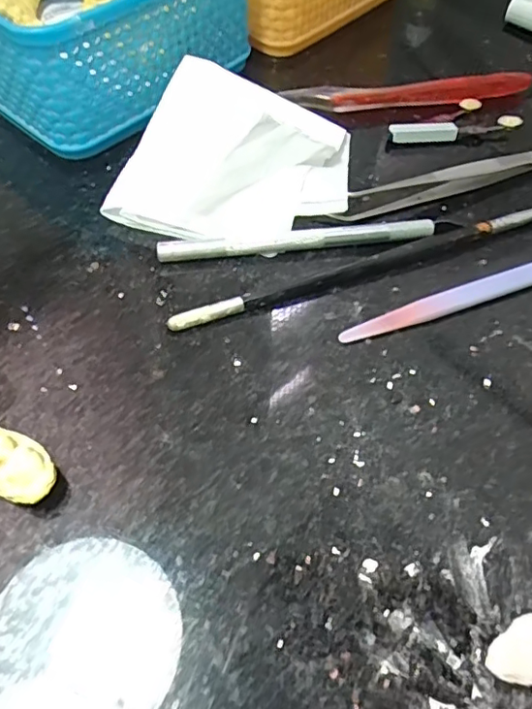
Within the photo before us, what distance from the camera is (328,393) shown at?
0.203m

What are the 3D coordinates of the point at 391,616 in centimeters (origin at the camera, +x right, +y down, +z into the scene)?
(3.6, 7.3, 16.8)

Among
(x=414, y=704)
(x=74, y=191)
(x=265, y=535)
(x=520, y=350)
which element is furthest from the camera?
(x=74, y=191)

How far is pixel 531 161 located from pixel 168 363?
19.2 cm

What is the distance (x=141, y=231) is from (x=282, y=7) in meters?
0.150

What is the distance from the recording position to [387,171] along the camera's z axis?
264 mm

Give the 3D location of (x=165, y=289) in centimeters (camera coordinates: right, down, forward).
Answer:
(-4.0, -2.6, 22.4)

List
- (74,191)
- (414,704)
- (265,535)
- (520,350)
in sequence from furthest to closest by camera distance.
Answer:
(74,191), (520,350), (265,535), (414,704)

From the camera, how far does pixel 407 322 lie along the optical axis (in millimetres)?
217

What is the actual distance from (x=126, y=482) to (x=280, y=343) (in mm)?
71

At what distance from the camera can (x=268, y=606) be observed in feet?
0.554

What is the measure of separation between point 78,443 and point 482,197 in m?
0.200

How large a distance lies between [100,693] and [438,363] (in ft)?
0.476

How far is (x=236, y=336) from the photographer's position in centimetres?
21.5

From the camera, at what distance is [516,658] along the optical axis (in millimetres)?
163

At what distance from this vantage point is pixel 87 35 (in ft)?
0.720

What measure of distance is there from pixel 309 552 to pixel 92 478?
71 mm

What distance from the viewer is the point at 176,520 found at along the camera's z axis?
180 millimetres

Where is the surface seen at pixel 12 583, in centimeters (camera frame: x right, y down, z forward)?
(-7.2, 6.4, 17.0)

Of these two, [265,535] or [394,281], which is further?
[394,281]

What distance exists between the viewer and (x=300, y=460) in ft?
0.627

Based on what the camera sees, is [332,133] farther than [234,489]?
Yes
